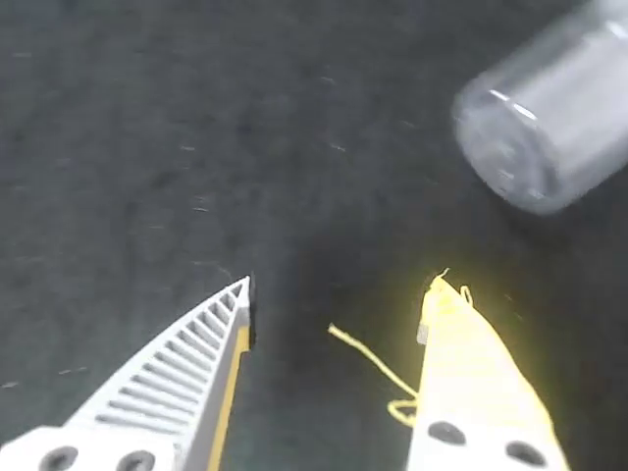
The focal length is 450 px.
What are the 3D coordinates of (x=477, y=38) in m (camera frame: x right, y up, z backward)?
(0.061, 0.067, -0.156)

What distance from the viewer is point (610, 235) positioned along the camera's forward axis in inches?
6.00

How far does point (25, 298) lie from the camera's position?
148 mm

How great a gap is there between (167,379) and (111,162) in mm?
88

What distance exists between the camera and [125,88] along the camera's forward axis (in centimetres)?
15.4

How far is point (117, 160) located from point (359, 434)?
0.399 ft

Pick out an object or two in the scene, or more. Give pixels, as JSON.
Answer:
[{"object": "loose yellow thread", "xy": [374, 359]}]

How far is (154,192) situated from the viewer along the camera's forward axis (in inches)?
5.95

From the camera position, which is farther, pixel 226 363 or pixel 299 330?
pixel 299 330

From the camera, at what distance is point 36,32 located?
0.155 metres

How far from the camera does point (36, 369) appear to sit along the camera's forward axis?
146mm

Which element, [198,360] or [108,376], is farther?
[108,376]

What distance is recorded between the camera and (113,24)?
0.155 meters

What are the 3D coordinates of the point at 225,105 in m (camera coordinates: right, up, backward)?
(-0.026, 0.043, -0.154)

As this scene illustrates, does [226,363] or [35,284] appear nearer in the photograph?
[226,363]

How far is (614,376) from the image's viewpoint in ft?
0.489

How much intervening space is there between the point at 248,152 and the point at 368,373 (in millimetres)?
84
